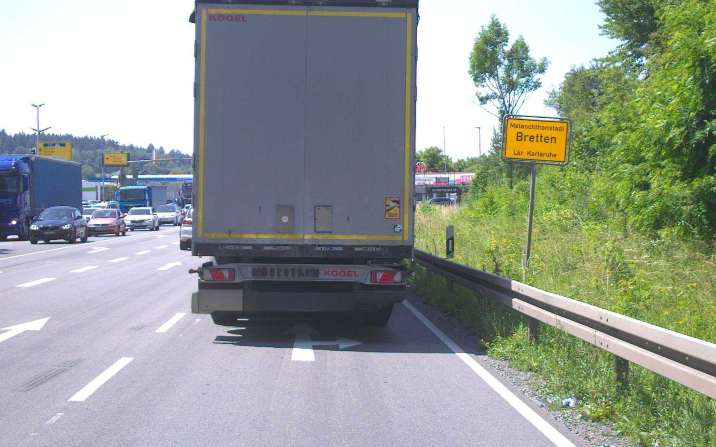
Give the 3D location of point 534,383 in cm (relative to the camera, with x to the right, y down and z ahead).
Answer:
(162, 146, 1247)

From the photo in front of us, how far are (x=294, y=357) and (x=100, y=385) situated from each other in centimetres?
339

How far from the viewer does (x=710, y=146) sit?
839 inches

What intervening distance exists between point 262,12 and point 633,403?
276 inches

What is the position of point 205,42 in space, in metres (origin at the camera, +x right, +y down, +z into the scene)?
(-1.67, -1.96, 14.84)

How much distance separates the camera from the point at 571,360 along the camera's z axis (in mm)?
11129

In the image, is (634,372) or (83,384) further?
(83,384)

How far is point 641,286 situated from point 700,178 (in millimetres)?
3367

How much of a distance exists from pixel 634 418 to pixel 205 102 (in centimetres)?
671

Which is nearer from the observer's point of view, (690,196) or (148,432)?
(148,432)

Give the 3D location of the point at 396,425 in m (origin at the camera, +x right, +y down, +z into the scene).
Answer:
(0.28, 1.45, 9.87)

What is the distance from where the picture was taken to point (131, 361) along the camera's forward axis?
13666 mm

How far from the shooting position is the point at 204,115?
14799 mm

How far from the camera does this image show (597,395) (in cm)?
1094

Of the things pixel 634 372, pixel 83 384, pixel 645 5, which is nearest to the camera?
pixel 634 372

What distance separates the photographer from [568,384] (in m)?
11.2

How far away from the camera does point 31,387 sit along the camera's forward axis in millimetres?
11552

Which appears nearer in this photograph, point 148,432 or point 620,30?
point 148,432

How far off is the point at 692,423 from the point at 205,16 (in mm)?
8070

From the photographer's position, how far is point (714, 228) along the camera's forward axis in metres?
20.4

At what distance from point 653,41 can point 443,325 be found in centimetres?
3306

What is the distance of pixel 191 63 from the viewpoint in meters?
15.3

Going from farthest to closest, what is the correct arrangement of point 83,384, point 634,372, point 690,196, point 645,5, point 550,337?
1. point 645,5
2. point 690,196
3. point 550,337
4. point 83,384
5. point 634,372
